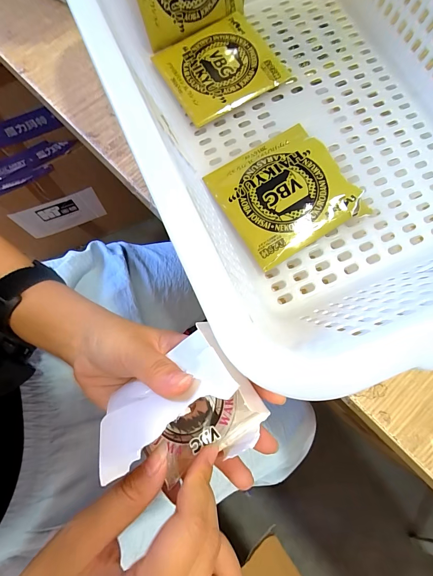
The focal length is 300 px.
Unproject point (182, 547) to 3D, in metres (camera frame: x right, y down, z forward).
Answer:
(-0.015, 0.112, 0.128)

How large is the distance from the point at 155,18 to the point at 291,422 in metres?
0.481

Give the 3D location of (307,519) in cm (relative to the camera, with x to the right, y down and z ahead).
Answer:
(25.4, 64.9, 83.5)

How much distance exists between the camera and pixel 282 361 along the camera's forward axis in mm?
112

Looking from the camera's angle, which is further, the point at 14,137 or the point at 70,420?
the point at 14,137

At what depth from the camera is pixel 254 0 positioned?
268 millimetres

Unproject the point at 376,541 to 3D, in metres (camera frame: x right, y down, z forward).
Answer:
(0.436, 0.691, 0.809)

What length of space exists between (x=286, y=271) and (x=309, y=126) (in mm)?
121

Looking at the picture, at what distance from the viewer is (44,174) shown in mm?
658

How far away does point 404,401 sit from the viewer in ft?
0.678

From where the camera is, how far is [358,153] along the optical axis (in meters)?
0.233

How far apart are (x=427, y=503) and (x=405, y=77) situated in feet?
3.456

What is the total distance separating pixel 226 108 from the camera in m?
0.243

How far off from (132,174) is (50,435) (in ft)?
0.827

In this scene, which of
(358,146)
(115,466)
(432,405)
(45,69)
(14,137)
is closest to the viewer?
(115,466)

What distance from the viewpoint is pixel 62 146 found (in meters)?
0.616

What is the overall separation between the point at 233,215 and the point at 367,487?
3.277 feet

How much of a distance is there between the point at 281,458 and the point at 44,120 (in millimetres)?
706

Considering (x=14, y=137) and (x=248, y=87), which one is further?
(x=14, y=137)

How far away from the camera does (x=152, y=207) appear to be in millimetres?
255

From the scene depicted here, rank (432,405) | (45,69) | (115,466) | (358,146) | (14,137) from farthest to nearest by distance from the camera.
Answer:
1. (14,137)
2. (45,69)
3. (358,146)
4. (432,405)
5. (115,466)

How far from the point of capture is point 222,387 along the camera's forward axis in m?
0.146

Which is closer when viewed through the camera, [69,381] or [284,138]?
[284,138]
